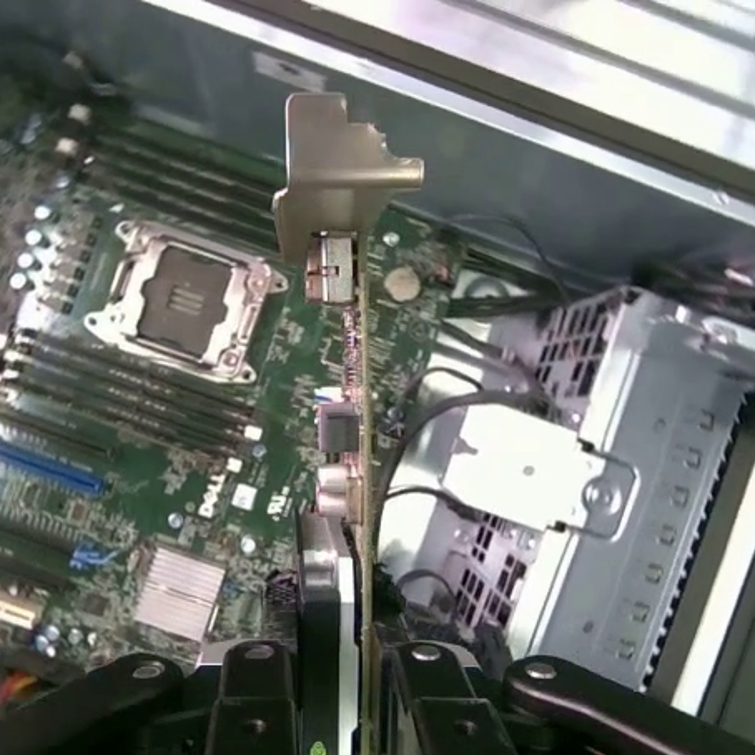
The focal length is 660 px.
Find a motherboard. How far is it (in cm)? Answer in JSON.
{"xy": [92, 469], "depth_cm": 37.6}
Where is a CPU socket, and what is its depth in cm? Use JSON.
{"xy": [188, 295], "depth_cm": 37.4}
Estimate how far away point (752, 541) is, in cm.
23.6
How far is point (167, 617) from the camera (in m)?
0.367
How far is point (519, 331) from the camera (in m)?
0.401
